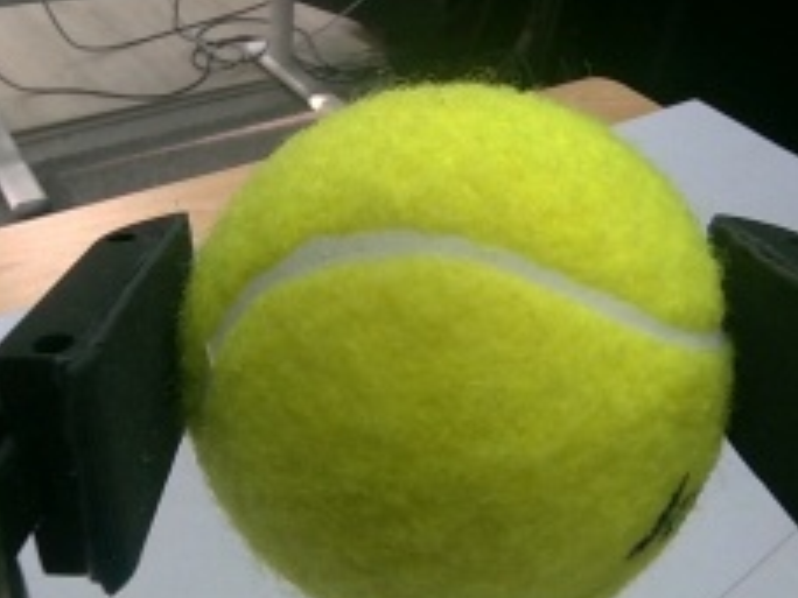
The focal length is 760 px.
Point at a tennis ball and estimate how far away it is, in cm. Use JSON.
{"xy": [456, 347], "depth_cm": 7.8}
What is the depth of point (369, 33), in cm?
240.3
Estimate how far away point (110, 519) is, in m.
0.081
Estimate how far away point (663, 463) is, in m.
0.086
